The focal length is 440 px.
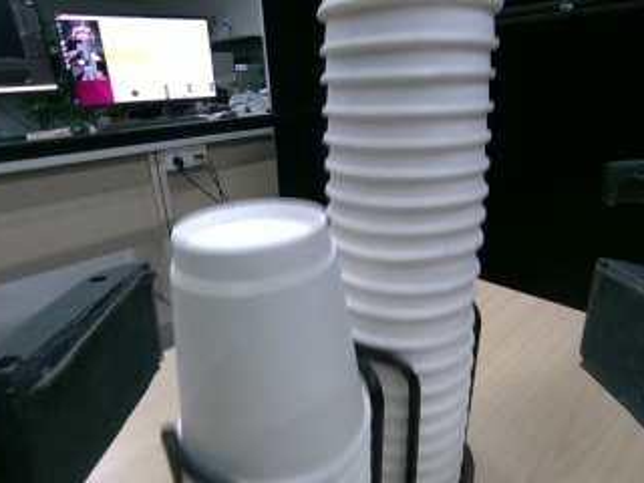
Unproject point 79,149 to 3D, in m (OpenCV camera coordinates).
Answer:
(-0.572, -0.217, 1.046)

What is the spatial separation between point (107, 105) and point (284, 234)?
1.921 m

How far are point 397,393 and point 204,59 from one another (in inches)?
76.09

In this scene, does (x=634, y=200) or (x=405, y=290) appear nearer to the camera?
(x=405, y=290)

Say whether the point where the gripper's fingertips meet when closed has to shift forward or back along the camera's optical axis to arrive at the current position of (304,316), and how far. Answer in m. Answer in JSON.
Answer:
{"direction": "forward", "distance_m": 0.041}

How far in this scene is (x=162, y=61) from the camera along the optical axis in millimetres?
1814

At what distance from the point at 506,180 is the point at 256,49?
3022 millimetres

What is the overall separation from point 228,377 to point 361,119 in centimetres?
12.6

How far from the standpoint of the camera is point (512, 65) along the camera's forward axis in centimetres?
99.7

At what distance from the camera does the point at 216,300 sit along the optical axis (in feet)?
0.489

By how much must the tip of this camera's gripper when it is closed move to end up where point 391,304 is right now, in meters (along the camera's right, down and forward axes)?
(0.022, 0.025, 0.109)

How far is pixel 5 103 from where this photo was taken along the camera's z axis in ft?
5.624

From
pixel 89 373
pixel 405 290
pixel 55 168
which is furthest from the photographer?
pixel 55 168

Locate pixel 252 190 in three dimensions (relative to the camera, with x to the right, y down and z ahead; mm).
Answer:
(-272, -202, 1732)

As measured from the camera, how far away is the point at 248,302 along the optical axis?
0.484ft

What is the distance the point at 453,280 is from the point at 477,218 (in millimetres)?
34

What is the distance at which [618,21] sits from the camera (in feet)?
2.733

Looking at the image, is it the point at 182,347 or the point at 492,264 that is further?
the point at 492,264

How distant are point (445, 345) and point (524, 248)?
3.088 ft

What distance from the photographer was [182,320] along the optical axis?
16.0cm

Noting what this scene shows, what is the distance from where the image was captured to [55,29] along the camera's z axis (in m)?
1.670

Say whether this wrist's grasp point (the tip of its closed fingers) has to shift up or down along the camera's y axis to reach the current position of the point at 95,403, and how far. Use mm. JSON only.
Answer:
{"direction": "down", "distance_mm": 18}

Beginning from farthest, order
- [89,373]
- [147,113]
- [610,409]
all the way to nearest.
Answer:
[147,113] > [610,409] > [89,373]

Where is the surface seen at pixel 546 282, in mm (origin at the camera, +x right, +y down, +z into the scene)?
(544, 100, 1038)

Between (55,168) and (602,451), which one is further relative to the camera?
(55,168)

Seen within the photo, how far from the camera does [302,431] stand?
162 mm

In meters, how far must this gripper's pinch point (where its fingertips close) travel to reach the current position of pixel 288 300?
0.046
